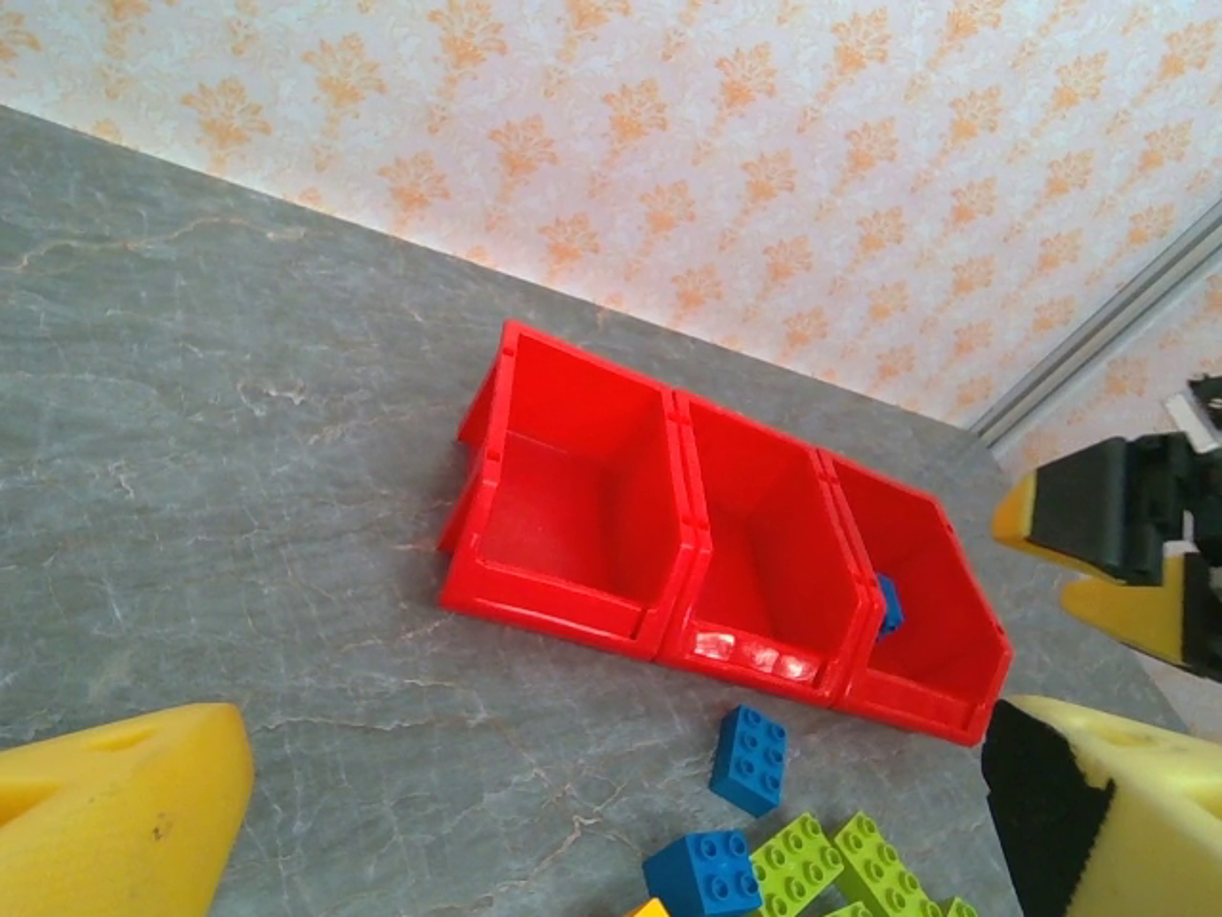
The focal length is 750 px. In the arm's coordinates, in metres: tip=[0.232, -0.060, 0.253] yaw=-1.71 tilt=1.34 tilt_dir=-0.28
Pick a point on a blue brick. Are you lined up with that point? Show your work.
Blue brick: at (749, 765)
Spot straight below the gripper: below the picture
Error right in the picture ≈ 0.206 m
Error up in the picture ≈ 0.142 m
Picture right, in the arm's axes = (cos(yaw), sin(yaw)) = (cos(-1.71), sin(-1.71)) = (-0.139, -0.990)
Picture up, in the arm's axes = (-sin(yaw), cos(yaw)) = (0.990, -0.139)
Move = error right * picture right + error up * picture up = 0.206 * (-0.139, -0.990) + 0.142 * (0.990, -0.139) = (0.112, -0.224) m
Target = tip + move = (0.232, -0.060) + (0.112, -0.224) = (0.344, -0.284) m
Distance to move = sqrt(0.112^2 + (-0.224)^2) = 0.250 m
Lined up (within 0.02 m)? 0.250 >= 0.02, so no
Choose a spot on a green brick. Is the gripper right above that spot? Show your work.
Green brick: at (799, 860)
Spot straight below the gripper: below the picture
Error right in the picture ≈ 0.231 m
Error up in the picture ≈ 0.099 m
Picture right, in the arm's axes = (cos(yaw), sin(yaw)) = (cos(-1.71), sin(-1.71)) = (-0.139, -0.990)
Picture up, in the arm's axes = (-sin(yaw), cos(yaw)) = (0.990, -0.139)
Move = error right * picture right + error up * picture up = 0.231 * (-0.139, -0.990) + 0.099 * (0.990, -0.139) = (0.066, -0.242) m
Target = tip + move = (0.232, -0.060) + (0.066, -0.242) = (0.298, -0.302) m
Distance to move = sqrt(0.066^2 + (-0.242)^2) = 0.251 m
Lined up (within 0.02 m)? 0.251 >= 0.02, so no
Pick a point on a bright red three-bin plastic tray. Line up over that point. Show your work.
Bright red three-bin plastic tray: at (634, 520)
Spot straight below the gripper: below the picture
Error right in the picture ≈ 0.134 m
Error up in the picture ≈ 0.277 m
Picture right, in the arm's axes = (cos(yaw), sin(yaw)) = (cos(-1.71), sin(-1.71)) = (-0.139, -0.990)
Picture up, in the arm's axes = (-sin(yaw), cos(yaw)) = (0.990, -0.139)
Move = error right * picture right + error up * picture up = 0.134 * (-0.139, -0.990) + 0.277 * (0.990, -0.139) = (0.256, -0.171) m
Target = tip + move = (0.232, -0.060) + (0.256, -0.171) = (0.488, -0.231) m
Distance to move = sqrt(0.256^2 + (-0.171)^2) = 0.308 m
Lined up to begin with (within 0.02 m)? 0.308 >= 0.02, so no
